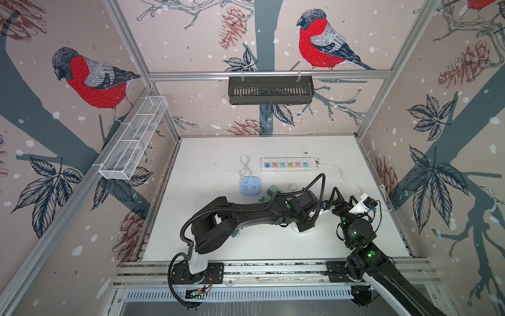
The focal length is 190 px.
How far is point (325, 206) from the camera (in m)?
0.707
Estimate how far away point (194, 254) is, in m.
0.543
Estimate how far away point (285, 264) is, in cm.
77.9
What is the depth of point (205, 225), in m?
0.488
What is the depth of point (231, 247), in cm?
83.5
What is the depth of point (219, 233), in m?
0.450
